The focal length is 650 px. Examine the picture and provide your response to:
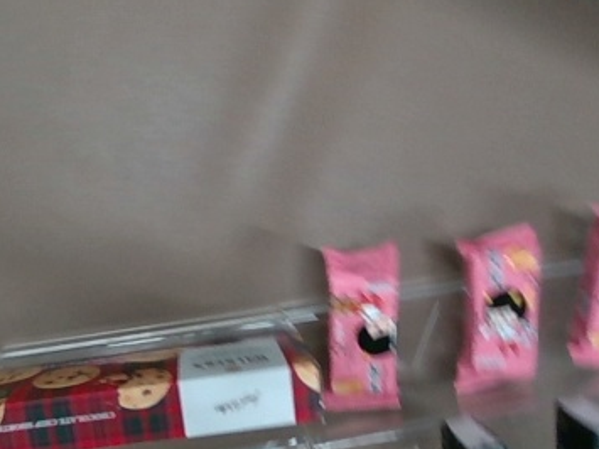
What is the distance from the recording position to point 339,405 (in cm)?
48.7

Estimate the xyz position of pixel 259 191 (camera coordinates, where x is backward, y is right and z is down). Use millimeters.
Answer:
(-527, -34, -26)

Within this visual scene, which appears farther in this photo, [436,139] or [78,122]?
[436,139]

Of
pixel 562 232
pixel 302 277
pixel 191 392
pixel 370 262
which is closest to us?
pixel 191 392

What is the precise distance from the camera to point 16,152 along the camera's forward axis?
0.49 metres

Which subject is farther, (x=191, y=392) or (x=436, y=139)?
(x=436, y=139)

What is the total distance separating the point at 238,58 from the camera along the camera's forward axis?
52.2 centimetres

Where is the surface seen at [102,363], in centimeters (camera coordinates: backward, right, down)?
(-47.2, -14.9, 10.5)

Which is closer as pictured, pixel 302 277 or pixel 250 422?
pixel 250 422

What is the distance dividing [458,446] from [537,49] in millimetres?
326

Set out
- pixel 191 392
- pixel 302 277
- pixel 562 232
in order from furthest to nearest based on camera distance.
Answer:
pixel 562 232, pixel 302 277, pixel 191 392

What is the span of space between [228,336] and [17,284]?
17.5 centimetres

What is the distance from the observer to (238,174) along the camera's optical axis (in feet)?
1.72

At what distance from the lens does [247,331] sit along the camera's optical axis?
517 mm

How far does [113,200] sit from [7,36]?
0.491ft

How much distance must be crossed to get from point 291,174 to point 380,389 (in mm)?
181

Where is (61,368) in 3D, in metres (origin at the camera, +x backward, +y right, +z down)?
(-0.466, -0.179, 0.108)

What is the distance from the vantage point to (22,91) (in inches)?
19.46

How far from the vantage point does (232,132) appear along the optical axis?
0.52m

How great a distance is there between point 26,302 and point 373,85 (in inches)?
12.96

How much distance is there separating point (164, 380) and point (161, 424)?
0.03 metres

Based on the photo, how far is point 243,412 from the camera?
421mm

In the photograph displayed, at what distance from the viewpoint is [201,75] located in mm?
517
